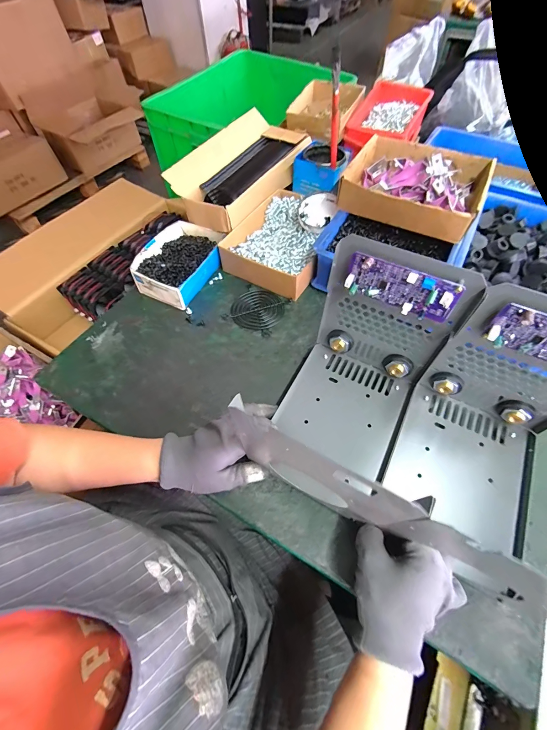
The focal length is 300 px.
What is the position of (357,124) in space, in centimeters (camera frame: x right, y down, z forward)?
(18.8, -53.8, 68.4)

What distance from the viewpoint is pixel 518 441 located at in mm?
387

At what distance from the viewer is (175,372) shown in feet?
1.523

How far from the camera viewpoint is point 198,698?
0.234m

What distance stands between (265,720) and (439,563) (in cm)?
29.1

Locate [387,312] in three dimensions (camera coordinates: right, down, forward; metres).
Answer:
(0.141, -0.064, 0.375)

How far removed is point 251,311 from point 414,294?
277mm

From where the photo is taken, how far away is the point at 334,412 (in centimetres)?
41.6

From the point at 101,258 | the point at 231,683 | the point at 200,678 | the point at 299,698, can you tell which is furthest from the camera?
the point at 101,258

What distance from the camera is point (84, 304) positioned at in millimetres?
726

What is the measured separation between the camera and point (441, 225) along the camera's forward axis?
47.2cm

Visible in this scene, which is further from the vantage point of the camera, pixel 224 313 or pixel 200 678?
pixel 224 313

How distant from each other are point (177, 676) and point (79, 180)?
8.302ft

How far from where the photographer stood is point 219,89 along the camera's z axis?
41.35 inches

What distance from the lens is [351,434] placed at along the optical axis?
1.305 ft

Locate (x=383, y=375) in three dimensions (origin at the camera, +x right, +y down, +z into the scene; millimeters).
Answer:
(160, 15, 443)

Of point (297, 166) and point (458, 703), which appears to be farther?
point (297, 166)

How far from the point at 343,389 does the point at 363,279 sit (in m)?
0.162

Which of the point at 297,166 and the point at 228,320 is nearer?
the point at 228,320

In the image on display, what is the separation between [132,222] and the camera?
0.862m

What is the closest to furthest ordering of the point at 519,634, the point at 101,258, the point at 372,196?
the point at 519,634, the point at 372,196, the point at 101,258

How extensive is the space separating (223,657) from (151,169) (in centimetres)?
274.9

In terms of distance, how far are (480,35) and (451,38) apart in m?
1.406
